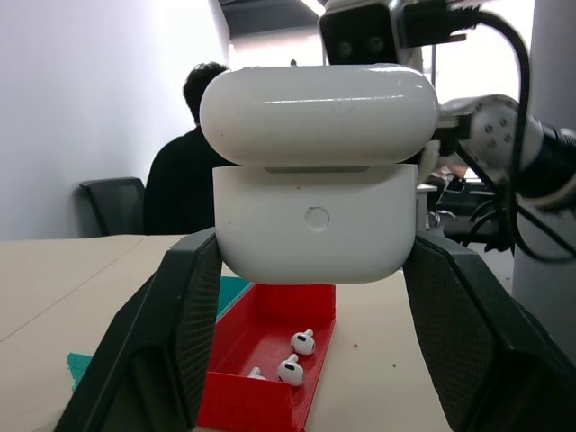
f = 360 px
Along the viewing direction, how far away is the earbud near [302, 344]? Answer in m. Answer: It's about 0.297 meters away.
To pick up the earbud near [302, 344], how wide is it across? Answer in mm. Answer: My estimate is 19 millimeters.
